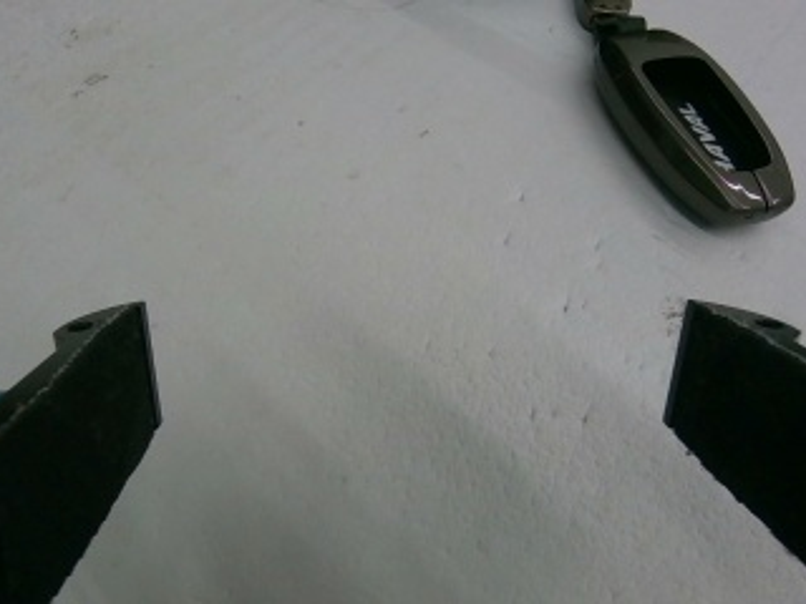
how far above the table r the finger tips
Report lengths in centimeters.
3.5 centimetres
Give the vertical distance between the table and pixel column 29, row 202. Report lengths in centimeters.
0.0 centimetres
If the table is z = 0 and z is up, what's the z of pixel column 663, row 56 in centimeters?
1.9 centimetres
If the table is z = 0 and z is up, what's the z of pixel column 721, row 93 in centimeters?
1.6 centimetres
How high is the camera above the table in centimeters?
13.5 centimetres
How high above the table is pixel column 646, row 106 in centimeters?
1.6 centimetres
